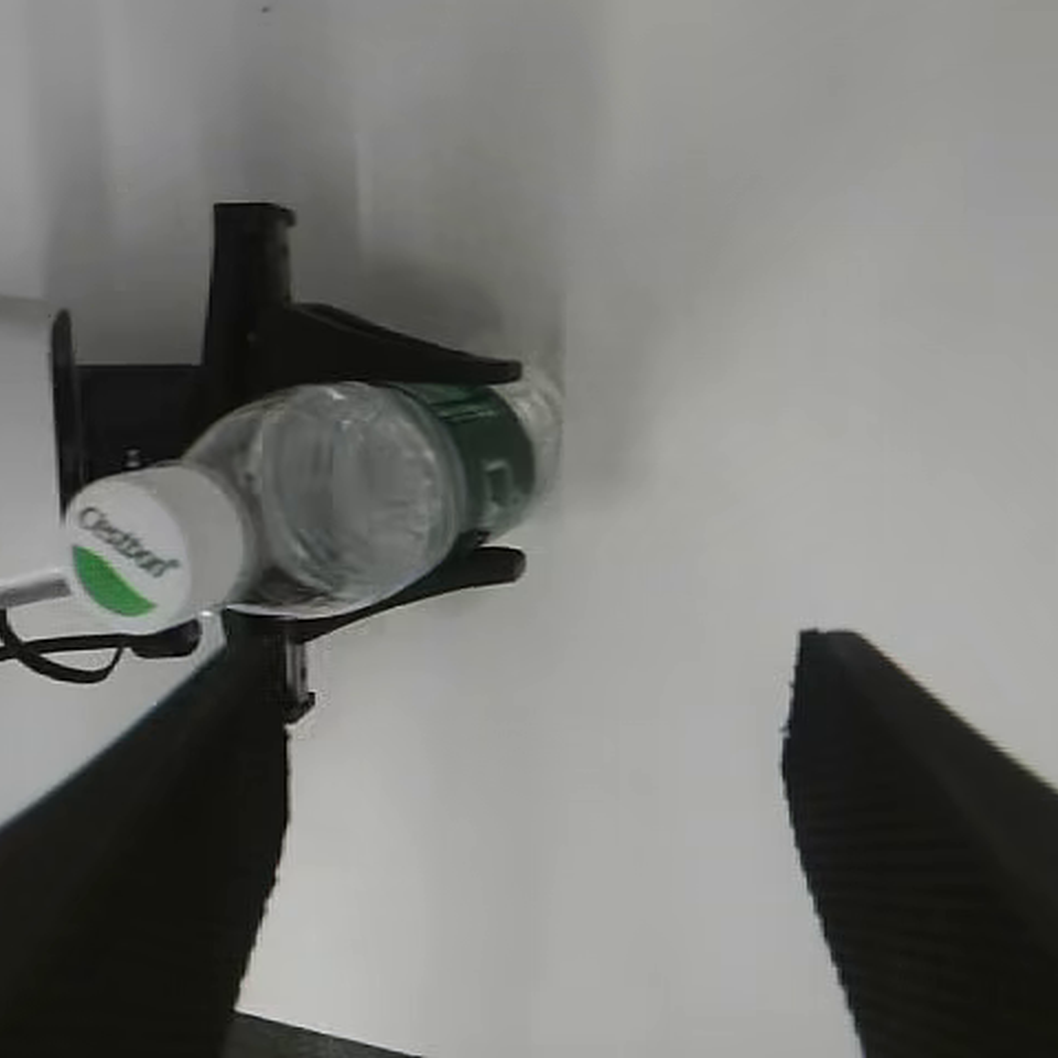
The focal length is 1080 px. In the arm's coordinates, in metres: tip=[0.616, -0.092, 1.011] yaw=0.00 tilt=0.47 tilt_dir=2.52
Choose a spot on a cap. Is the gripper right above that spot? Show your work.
Cap: at (155, 543)
Where the gripper would land: (818, 448)
Error right in the picture ≈ -0.110 m
Error up in the picture ≈ -0.003 m
Picture right, in the arm's axes = (cos(yaw), sin(yaw)) = (cos(0.00), sin(0.00)) = (1.000, 0.000)
Picture up, in the arm's axes = (-sin(yaw), cos(yaw)) = (0.000, 1.000)
Move = error right · picture right + error up · picture up = -0.110 · (1.000, 0.000) + (-0.003) · (0.000, 1.000) = (-0.110, -0.003) m
New position = tip + move = (0.616, -0.092) + (-0.110, -0.003) = (0.506, -0.095) m
Distance to move = √((-0.110)² + (-0.003)²) = 0.110 m
Lined up (within 0.02 m)? 0.110 ≥ 0.02, so no
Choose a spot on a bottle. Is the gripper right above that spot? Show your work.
Bottle: at (382, 477)
Where the gripper would land: (818, 448)
Error right in the picture ≈ -0.098 m
Error up in the picture ≈ 0.001 m
Picture right, in the arm's axes = (cos(yaw), sin(yaw)) = (cos(0.00), sin(0.00)) = (1.000, 0.000)
Picture up, in the arm's axes = (-sin(yaw), cos(yaw)) = (0.000, 1.000)
Move = error right · picture right + error up · picture up = -0.098 · (1.000, 0.000) + 0.001 · (0.000, 1.000) = (-0.098, 0.001) m
New position = tip + move = (0.616, -0.092) + (-0.098, 0.001) = (0.518, -0.091) m
Distance to move = √((-0.098)² + 0.001²) = 0.098 m
Lined up (within 0.02 m)? 0.098 ≥ 0.02, so no
